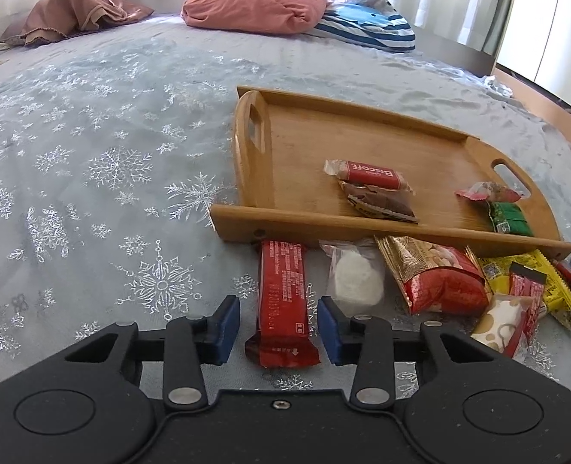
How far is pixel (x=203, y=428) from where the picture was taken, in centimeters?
5.1
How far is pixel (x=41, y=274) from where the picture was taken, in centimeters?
15.0
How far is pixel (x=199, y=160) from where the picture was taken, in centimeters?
26.1
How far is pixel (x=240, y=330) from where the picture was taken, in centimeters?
15.8
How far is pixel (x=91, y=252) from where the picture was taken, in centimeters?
17.2
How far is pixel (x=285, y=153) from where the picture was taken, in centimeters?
29.4
